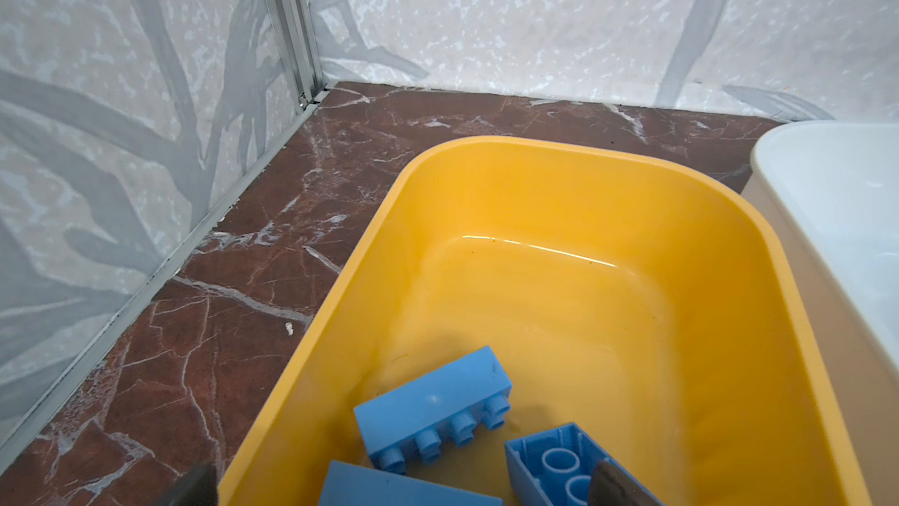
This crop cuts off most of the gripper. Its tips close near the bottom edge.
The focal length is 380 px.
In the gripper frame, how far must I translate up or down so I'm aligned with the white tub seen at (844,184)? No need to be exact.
Up by 3 cm

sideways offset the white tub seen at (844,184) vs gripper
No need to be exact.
Right by 26 cm

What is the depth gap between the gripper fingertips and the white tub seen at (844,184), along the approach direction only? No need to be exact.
About 15 cm

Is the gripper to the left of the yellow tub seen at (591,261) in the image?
Yes

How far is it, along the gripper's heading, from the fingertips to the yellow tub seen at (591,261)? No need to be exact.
About 14 cm

